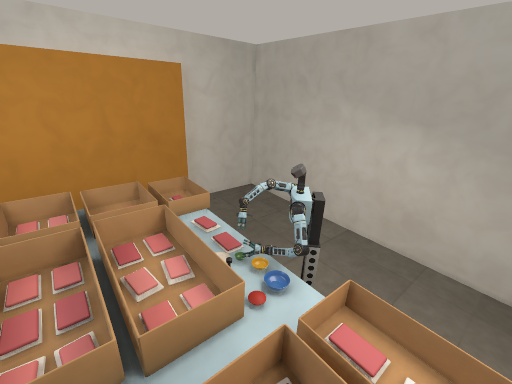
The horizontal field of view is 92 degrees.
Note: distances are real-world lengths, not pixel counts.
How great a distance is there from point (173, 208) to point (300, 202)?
4.747 ft

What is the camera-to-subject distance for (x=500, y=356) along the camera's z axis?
7.319 feet

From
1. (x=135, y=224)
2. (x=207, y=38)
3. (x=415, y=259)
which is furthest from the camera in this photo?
(x=207, y=38)

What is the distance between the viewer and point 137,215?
2237mm

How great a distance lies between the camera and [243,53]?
4.902m

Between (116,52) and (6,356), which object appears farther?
(116,52)

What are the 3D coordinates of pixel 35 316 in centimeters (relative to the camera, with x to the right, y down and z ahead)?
(-128.6, 72.6, 144.5)

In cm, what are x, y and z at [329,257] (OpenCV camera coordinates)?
(103.3, 92.0, 348.3)

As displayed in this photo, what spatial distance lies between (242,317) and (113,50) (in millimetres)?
4023

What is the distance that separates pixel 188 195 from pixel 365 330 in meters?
2.482

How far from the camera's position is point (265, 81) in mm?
5040

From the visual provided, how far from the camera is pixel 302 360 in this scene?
1.166m

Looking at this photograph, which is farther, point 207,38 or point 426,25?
point 207,38

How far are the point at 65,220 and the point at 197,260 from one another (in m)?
1.534

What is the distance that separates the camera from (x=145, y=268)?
1.893 metres

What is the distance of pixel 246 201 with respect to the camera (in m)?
2.040

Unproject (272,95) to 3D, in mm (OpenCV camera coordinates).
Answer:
(331, -1935, 4969)

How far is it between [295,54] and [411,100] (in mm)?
2157

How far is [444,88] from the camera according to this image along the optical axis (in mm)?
2839

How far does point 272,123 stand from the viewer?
5.134 metres

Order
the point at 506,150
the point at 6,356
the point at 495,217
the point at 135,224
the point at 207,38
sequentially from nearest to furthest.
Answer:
the point at 6,356
the point at 135,224
the point at 506,150
the point at 495,217
the point at 207,38

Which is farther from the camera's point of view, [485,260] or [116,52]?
[116,52]

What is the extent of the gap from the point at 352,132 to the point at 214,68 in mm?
2776
